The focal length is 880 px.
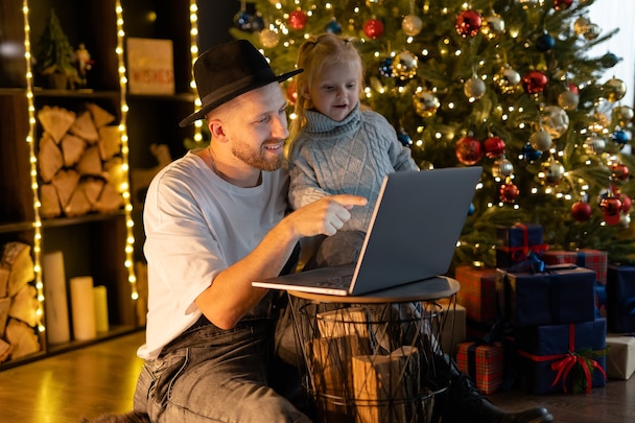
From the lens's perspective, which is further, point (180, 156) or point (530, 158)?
point (180, 156)

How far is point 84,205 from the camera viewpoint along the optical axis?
4022 mm

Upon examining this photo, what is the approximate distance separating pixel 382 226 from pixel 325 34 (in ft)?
3.77

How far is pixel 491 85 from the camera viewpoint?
376 centimetres

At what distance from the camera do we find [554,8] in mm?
3768

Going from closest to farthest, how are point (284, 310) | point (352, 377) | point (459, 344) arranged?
1. point (352, 377)
2. point (284, 310)
3. point (459, 344)

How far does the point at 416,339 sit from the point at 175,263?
60cm

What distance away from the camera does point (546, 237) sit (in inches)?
154

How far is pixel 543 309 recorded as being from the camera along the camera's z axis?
303cm

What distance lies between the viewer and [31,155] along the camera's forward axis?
3.68 metres

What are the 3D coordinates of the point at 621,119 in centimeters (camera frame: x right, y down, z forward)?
(140, -42, 405)

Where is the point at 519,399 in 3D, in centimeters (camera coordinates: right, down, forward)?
(69, 64, 300)

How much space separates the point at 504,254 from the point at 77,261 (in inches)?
83.9

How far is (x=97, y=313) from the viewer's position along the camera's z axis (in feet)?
13.6

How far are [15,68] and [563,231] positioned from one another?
8.02 ft

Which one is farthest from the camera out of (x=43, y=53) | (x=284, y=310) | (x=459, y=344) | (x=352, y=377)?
(x=43, y=53)

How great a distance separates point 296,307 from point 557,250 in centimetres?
187

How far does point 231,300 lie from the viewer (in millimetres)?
2028

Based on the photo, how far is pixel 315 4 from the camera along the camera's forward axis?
392cm

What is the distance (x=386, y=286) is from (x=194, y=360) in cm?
59

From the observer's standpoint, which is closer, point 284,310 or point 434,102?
point 284,310

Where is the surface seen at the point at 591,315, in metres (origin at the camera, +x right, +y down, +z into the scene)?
(0.95, 0.36, 3.07)

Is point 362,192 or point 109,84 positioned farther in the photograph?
point 109,84
